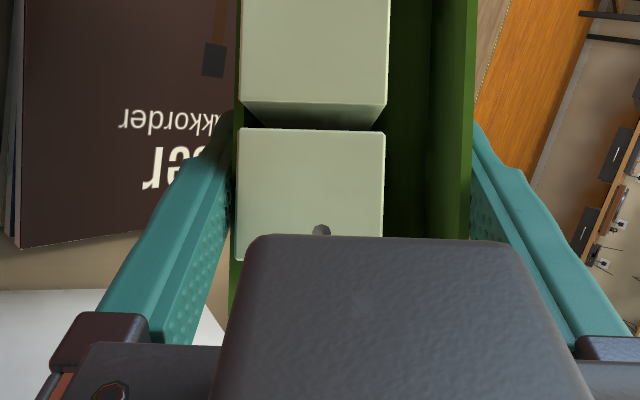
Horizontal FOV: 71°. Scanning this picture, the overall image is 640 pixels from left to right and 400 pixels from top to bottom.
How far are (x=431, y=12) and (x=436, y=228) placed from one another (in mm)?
85

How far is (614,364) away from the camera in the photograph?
2.48 inches

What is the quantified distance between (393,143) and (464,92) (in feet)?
0.163

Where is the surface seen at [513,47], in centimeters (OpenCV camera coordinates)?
(125.0, -98.5, 289.5)

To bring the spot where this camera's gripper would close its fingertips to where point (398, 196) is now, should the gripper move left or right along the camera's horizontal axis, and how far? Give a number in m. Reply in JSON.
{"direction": "right", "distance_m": 0.021}

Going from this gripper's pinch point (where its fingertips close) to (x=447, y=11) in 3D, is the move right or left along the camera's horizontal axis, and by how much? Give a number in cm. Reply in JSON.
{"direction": "right", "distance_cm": 3.2}

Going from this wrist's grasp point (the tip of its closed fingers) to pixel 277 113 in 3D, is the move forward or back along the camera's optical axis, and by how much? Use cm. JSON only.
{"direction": "back", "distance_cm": 3.1}

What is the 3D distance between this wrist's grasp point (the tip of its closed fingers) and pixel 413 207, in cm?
3.9

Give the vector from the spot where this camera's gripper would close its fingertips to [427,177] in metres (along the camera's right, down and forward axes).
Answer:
(0.031, 0.016, 0.005)

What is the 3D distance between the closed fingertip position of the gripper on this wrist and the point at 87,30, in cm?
16.4

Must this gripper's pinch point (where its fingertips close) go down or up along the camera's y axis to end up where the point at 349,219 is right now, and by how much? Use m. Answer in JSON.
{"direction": "down", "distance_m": 0.030}

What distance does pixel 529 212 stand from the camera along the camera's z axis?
0.362 feet

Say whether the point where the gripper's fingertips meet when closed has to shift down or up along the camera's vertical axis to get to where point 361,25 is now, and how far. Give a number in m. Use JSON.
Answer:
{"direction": "up", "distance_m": 0.022}

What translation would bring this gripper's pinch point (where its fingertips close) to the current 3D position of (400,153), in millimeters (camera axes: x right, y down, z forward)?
(21, 6, 9)

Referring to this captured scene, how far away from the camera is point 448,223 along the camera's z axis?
140 millimetres

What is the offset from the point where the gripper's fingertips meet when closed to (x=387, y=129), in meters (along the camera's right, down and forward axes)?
(0.016, -0.003, 0.009)

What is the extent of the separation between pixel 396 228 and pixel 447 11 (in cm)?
8.0

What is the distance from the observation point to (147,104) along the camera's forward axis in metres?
0.278

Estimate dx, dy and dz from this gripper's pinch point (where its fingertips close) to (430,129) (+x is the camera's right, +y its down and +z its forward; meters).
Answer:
(0.032, -0.002, 0.003)

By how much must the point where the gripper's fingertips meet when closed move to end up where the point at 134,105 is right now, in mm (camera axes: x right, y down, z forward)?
(-123, -33, 105)
